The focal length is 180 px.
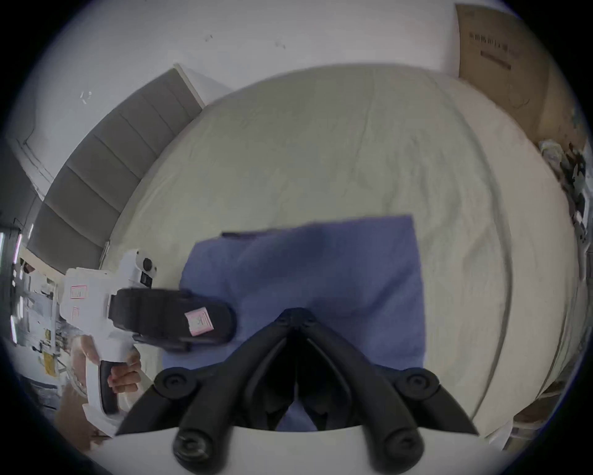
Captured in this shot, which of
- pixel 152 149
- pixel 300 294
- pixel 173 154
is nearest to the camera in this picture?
pixel 300 294

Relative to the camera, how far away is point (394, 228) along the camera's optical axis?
152mm

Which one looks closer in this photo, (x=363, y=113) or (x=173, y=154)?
(x=363, y=113)

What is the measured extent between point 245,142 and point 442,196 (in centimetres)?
34.8

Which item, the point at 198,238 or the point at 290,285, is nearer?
the point at 290,285

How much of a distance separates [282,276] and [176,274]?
6.43 inches

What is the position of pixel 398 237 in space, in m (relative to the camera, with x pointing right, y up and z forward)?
(0.096, 0.000, 0.147)

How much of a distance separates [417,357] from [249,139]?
41.5 centimetres

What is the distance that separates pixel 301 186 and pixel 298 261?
99 millimetres

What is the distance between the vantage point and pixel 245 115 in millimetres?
408

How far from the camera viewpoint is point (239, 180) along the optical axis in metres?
0.254

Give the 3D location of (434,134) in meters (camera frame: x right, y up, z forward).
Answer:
(0.226, 0.169, 0.194)

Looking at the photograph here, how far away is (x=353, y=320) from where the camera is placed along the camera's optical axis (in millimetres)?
127

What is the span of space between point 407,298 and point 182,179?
450 mm

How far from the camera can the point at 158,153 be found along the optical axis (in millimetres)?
590

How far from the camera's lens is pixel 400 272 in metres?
0.132

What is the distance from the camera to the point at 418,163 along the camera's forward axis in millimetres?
179

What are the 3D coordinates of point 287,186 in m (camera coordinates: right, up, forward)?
(-0.012, 0.066, 0.217)

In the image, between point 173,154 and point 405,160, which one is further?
point 173,154

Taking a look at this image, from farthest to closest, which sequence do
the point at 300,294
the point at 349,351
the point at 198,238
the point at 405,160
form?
the point at 198,238 → the point at 405,160 → the point at 300,294 → the point at 349,351

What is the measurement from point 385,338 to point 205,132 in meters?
0.660

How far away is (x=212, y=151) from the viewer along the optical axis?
13.53 inches

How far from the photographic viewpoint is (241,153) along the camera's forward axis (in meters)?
0.294
